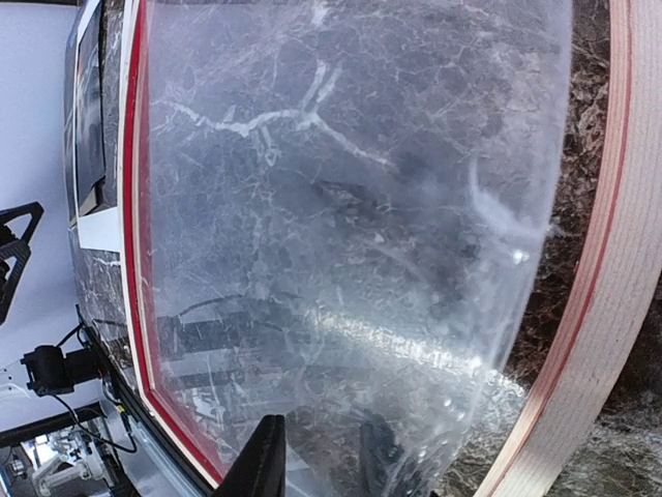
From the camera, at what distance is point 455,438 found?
117 millimetres

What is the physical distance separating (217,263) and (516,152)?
167 millimetres

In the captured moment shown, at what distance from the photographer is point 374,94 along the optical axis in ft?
0.391

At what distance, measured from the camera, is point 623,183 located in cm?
7.1

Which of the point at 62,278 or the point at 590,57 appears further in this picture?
the point at 62,278

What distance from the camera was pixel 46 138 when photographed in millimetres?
573

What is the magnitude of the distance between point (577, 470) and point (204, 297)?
8.70 inches

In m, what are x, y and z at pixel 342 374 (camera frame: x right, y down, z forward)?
(0.009, 0.056, 0.151)

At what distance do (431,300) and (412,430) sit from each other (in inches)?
2.28

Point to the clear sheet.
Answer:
(341, 207)

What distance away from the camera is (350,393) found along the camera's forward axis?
150 mm

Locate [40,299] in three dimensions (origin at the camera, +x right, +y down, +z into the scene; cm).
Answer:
(-63.6, 11.4, 62.3)

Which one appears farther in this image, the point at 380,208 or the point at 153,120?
the point at 153,120

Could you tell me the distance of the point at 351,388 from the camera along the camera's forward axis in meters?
0.149

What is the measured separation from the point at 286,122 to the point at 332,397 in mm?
128

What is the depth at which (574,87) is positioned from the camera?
0.247ft

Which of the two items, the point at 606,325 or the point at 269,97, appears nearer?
the point at 606,325

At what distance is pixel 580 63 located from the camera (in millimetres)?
72
